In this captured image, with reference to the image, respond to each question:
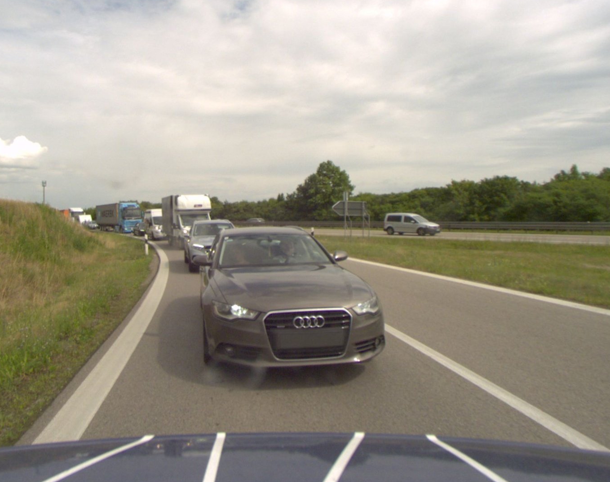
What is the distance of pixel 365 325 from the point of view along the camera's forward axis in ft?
13.6

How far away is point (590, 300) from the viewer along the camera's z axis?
884 cm

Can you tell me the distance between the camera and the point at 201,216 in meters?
23.0

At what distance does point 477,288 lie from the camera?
33.7 feet

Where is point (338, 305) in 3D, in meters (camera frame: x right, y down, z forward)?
(0.25, 0.61, 4.13)

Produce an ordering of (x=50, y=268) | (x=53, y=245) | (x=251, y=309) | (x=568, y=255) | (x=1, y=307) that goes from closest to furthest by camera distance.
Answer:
(x=251, y=309), (x=1, y=307), (x=50, y=268), (x=53, y=245), (x=568, y=255)

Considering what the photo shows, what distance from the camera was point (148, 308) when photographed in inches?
303

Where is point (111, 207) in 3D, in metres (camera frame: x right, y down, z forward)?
(-27.47, -4.63, 52.98)

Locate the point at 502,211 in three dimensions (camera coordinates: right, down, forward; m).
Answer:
(23.34, -3.81, 57.02)

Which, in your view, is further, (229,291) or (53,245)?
(53,245)

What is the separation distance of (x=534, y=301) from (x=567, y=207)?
49.9 metres

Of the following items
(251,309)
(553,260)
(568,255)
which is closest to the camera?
(251,309)

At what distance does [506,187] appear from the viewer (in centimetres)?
5916

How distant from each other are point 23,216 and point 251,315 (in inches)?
770

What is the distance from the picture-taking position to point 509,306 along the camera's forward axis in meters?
8.32

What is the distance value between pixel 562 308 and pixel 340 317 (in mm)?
5957

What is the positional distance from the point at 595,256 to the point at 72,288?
21.8 m

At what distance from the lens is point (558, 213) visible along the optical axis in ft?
174

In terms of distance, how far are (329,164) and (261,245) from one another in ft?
246

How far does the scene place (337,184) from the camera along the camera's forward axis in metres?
80.3

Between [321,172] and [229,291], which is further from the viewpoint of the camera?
[321,172]

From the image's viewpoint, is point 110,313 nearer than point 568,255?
Yes

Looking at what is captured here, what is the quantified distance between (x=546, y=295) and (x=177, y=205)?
18617 mm
